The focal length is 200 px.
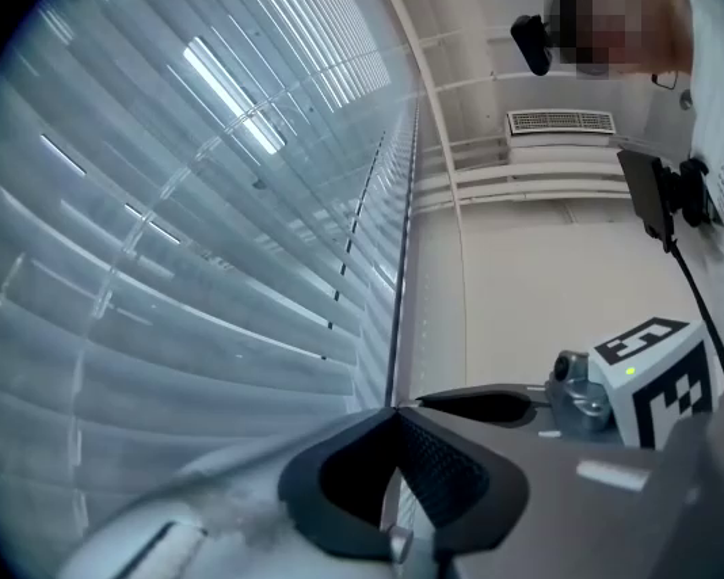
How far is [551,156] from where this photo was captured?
1.112 m

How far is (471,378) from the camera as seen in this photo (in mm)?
1216

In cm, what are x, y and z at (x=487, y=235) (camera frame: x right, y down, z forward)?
(114.3, -51.9, 164.9)

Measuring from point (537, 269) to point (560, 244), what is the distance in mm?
385

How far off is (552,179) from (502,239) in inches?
28.07

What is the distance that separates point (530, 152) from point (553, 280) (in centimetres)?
108.8

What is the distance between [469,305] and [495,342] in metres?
0.344

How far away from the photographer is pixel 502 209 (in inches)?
67.24

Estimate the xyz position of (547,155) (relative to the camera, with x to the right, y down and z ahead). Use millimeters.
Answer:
(1482, -1159, 1121)

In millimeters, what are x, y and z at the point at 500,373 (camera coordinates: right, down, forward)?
(942, 579, 1141)

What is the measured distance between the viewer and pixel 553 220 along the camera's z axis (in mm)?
1413

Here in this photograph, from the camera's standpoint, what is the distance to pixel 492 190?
4.500ft

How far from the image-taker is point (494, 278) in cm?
145.0

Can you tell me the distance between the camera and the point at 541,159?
1.166m

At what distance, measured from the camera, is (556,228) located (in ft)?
4.493

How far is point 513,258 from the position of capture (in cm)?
145.2

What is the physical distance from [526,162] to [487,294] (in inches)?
47.94

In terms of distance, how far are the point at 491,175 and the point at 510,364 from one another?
145.1cm
